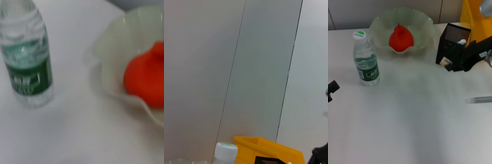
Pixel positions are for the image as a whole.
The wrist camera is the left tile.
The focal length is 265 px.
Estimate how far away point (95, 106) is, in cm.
37.6
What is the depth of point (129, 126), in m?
0.35
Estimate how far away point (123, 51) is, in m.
0.40
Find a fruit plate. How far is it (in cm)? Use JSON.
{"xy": [109, 53], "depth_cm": 38.3}
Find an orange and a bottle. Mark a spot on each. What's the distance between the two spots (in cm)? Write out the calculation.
Orange: at (157, 79), depth ≈ 33.5 cm
Bottle: at (25, 56), depth ≈ 30.7 cm
Difference in the image plane ≈ 16.5 cm
Depth difference = 33.5 - 30.7 = 2.8 cm
Distance = √(difference in the image plane² + depth difference²) = √(16.5² + 2.8²) = 16.7 cm
